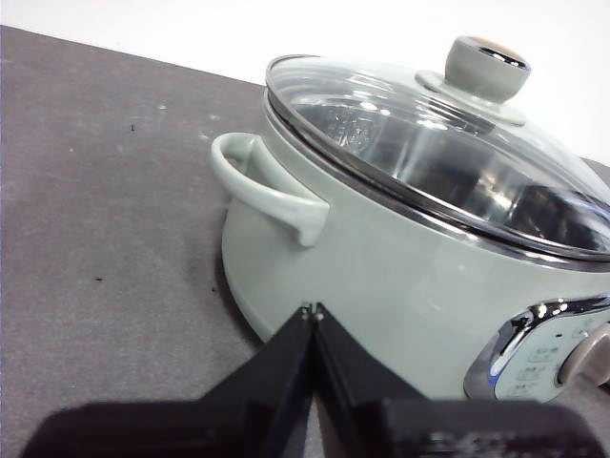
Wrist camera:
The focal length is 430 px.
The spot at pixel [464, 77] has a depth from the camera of 0.258 meters.
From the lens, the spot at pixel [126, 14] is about 0.646 meters away.
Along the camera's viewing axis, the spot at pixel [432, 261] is 0.203 meters out.
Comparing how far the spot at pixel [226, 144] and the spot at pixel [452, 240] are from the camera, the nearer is the spot at pixel [452, 240].
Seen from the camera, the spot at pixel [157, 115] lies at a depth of 0.518 meters.
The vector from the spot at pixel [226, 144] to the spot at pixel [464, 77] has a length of 0.145 meters.
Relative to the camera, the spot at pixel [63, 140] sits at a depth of 0.412 meters.
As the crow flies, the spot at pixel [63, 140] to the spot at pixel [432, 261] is 0.372 meters.
